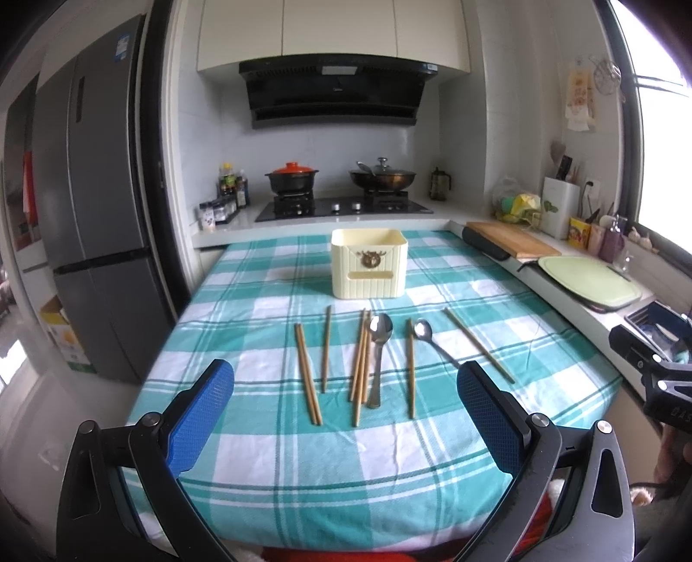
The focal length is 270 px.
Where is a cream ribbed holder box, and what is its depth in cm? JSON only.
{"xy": [368, 258], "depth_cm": 54.8}
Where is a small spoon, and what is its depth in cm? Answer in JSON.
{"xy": [421, 328], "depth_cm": 46.8}
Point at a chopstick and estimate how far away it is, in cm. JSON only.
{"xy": [453, 317], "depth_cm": 51.6}
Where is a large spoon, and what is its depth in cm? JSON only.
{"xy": [380, 328], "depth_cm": 47.4}
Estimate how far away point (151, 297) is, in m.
0.92
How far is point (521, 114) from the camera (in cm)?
85.0
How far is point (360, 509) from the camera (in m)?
0.21
